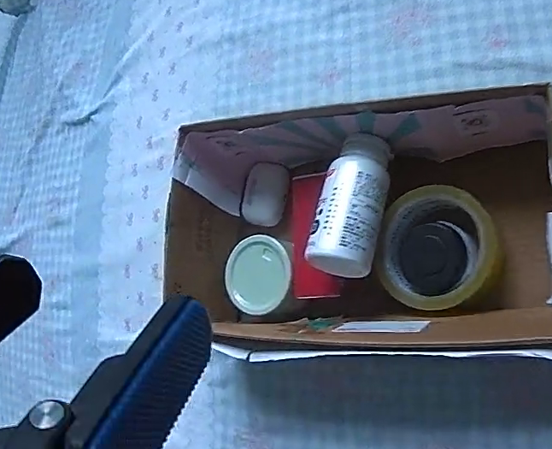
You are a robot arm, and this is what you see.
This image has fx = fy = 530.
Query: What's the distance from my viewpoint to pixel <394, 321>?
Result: 37.2 cm
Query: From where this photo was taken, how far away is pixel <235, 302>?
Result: 45.3 cm
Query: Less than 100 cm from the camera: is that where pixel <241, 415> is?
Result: yes
